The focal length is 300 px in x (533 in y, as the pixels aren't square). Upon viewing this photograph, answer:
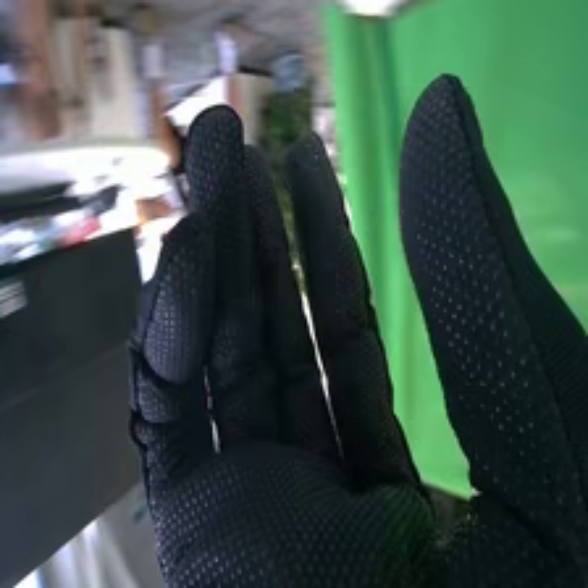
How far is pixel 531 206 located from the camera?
3.326 feet

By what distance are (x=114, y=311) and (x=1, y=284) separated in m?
0.20

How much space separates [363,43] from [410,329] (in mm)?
720

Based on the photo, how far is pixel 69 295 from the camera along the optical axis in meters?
0.62

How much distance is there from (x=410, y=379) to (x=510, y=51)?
2.578ft

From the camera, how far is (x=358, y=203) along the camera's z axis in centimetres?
134.7

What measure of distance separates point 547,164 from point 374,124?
60.4cm

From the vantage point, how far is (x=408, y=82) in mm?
1178

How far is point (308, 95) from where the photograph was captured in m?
3.01

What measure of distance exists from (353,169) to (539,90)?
2.171 ft

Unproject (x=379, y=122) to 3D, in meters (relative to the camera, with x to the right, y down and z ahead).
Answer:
(0.349, -0.404, 1.251)

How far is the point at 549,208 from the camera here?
99.0cm

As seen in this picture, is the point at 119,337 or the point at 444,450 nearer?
the point at 119,337

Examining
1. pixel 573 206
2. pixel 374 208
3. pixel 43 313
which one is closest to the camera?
pixel 43 313

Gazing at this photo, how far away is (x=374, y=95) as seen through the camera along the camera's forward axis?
1.25 meters

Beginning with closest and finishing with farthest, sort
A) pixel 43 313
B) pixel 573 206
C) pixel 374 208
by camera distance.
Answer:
pixel 43 313 → pixel 573 206 → pixel 374 208

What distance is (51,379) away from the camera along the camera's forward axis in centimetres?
57.9

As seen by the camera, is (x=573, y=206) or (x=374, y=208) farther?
(x=374, y=208)

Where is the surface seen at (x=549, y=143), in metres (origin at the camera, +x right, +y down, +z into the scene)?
(0.834, -0.276, 0.968)

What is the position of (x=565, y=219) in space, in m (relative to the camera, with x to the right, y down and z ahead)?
(0.890, -0.136, 0.973)

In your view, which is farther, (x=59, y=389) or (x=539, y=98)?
(x=539, y=98)

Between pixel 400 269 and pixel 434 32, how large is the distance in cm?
53.0

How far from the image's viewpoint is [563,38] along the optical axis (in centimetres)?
92.4
